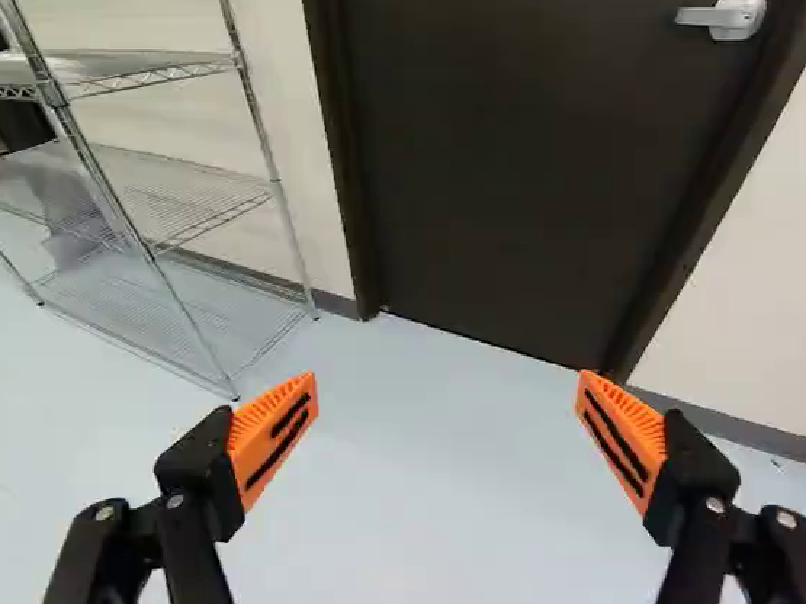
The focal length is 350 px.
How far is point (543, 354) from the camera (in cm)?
123.8
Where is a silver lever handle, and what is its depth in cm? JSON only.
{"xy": [723, 13], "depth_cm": 58.6}
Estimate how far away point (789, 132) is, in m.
0.61
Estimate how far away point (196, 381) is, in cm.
114.6
